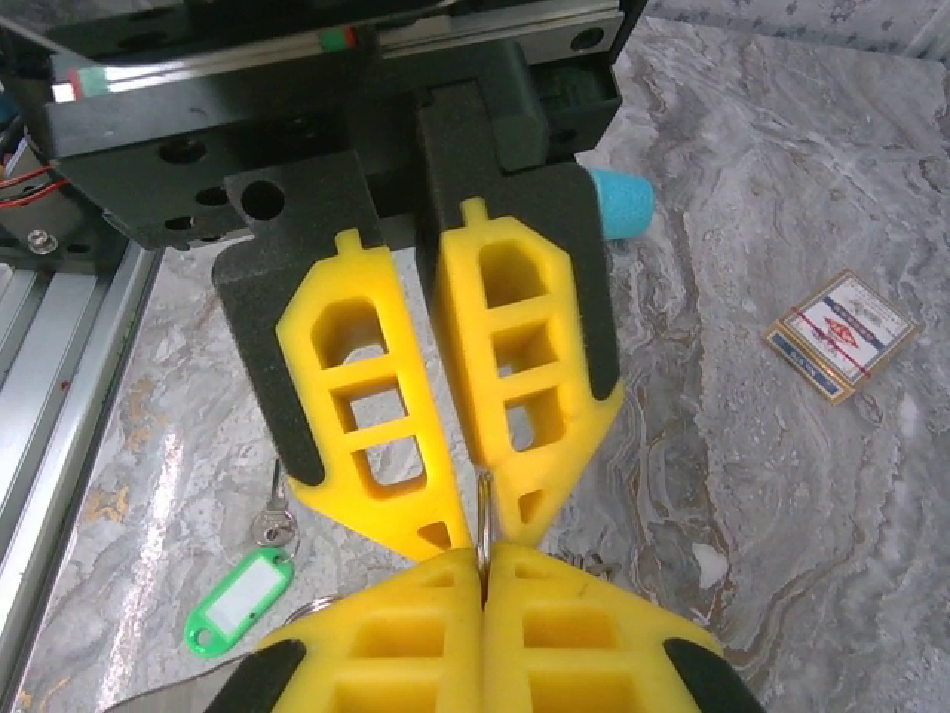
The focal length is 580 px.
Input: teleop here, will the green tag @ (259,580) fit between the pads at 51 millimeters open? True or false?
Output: true
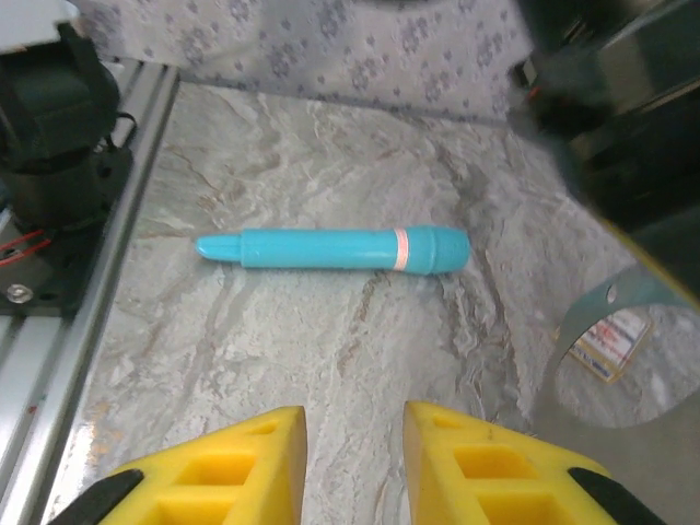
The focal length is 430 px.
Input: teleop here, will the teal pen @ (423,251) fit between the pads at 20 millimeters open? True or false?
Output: false
